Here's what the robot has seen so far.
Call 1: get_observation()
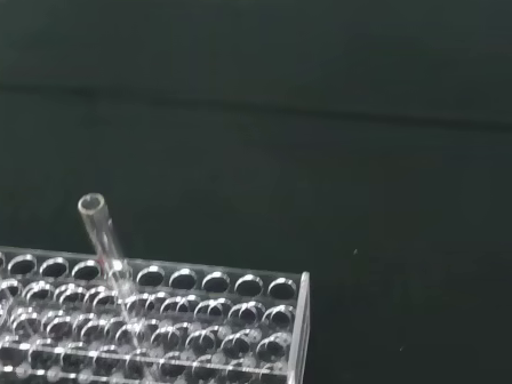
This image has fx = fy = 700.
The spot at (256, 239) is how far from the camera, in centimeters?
approximately 61.4 centimeters
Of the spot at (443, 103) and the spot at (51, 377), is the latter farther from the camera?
nope
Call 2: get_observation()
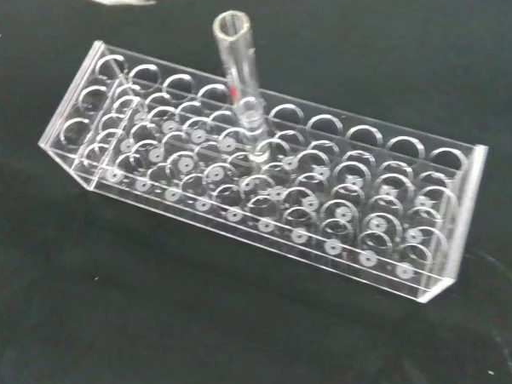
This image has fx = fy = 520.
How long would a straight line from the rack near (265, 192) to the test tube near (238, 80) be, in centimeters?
approximately 11.4 centimeters
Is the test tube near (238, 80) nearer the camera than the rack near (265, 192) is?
yep
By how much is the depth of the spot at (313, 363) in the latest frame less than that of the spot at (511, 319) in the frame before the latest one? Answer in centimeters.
21.7 centimeters
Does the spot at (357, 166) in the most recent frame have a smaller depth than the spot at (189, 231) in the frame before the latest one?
yep
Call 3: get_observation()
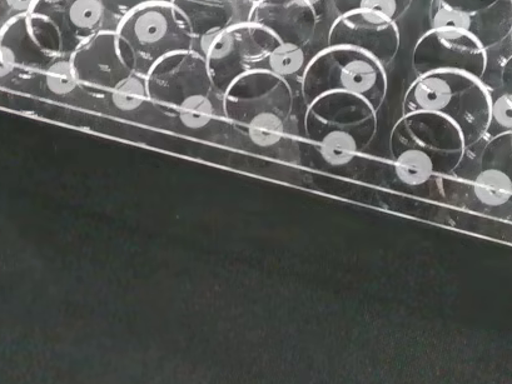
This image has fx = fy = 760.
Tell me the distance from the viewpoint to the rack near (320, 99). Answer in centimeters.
approximately 24.7 centimeters
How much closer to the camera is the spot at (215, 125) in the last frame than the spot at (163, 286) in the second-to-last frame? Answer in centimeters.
10.1 centimeters
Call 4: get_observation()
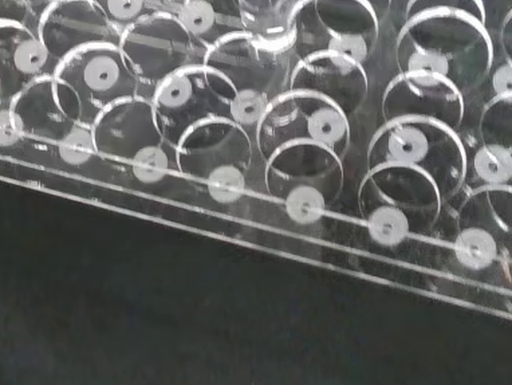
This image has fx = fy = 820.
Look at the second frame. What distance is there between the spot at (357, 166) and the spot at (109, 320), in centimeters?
approximately 19.5 centimeters
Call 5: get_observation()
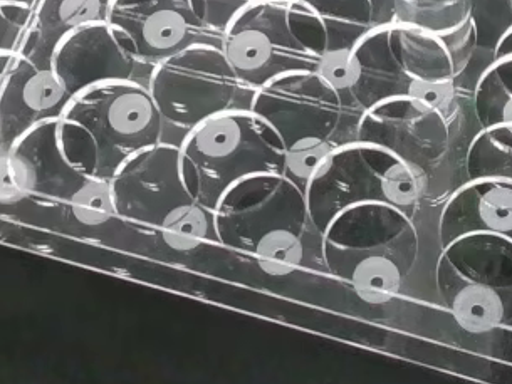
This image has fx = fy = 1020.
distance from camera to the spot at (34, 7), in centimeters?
approximately 26.5 centimeters
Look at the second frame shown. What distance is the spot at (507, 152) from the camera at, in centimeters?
approximately 36.7 centimeters
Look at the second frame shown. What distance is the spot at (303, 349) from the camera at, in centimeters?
approximately 32.8 centimeters
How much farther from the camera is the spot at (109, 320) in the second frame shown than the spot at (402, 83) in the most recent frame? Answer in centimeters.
9.3 centimeters
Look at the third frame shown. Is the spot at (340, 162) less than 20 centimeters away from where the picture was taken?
nope
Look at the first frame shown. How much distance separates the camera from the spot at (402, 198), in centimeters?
approximately 63.9 centimeters
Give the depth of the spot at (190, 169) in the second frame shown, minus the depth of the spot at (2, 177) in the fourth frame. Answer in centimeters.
13.0 centimeters
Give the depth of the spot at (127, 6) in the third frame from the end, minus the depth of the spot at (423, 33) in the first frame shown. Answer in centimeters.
-56.3 centimeters
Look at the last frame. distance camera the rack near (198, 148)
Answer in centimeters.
approximately 25.5 centimeters
